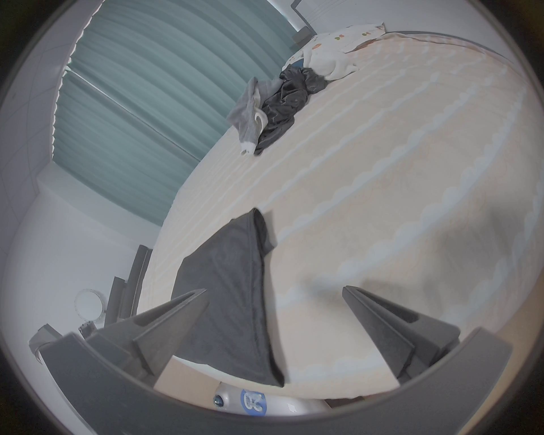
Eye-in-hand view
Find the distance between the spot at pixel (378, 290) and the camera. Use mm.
92 millimetres.
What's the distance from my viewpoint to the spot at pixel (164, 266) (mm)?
552 millimetres.
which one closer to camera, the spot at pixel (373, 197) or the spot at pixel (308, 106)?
The spot at pixel (373, 197).
